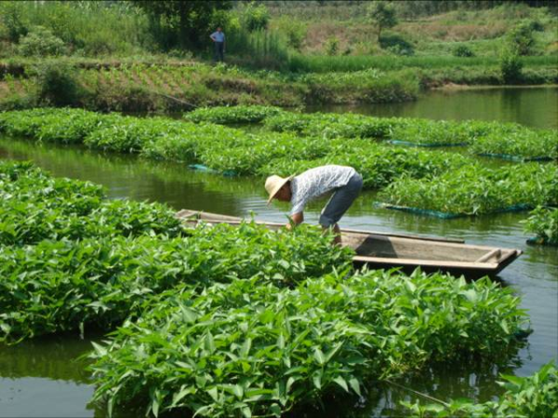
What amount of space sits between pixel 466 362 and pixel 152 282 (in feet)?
9.92

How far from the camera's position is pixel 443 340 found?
6.62m

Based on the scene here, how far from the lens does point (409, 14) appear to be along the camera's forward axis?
7469 cm

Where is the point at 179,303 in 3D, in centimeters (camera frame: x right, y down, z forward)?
(-83, 78, 673)

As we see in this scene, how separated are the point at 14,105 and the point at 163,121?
8.34 m

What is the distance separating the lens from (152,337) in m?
5.99

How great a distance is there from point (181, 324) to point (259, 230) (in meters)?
2.67

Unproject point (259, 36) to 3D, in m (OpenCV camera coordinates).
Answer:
(-1.00, -8.63, 40.50)

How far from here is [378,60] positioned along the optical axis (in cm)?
4503

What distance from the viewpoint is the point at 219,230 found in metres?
9.05

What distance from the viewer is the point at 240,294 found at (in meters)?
6.98

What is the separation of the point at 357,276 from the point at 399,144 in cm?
1438

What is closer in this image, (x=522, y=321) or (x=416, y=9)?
(x=522, y=321)

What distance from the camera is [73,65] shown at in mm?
30047

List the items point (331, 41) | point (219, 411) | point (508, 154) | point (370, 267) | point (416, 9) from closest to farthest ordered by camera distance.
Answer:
point (219, 411)
point (370, 267)
point (508, 154)
point (331, 41)
point (416, 9)

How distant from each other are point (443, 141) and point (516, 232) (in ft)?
32.0

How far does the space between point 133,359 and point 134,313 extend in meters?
1.46

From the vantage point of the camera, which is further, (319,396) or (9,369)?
(9,369)

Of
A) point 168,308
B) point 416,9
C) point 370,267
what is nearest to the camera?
point 168,308

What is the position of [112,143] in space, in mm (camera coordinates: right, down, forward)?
(-4207, -1641, 20344)

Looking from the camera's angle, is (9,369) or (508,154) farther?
(508,154)

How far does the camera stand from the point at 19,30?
34.2m

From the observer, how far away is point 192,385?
5672 millimetres
